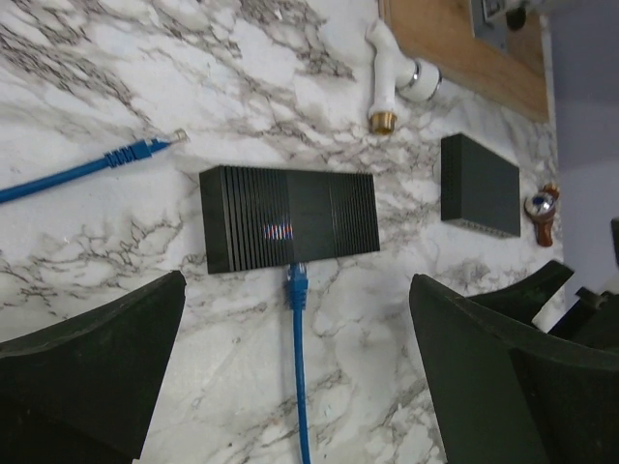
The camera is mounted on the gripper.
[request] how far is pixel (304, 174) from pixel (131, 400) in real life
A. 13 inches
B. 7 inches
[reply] B
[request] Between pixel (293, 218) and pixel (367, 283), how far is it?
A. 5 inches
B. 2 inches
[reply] A
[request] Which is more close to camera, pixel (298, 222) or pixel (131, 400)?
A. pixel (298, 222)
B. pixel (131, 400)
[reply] B
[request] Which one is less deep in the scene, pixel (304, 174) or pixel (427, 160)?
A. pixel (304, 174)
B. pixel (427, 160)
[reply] A
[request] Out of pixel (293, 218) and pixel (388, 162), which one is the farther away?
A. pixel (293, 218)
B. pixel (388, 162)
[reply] B
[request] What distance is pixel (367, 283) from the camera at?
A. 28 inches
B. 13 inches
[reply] B
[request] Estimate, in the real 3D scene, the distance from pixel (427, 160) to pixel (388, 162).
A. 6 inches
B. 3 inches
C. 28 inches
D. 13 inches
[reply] B
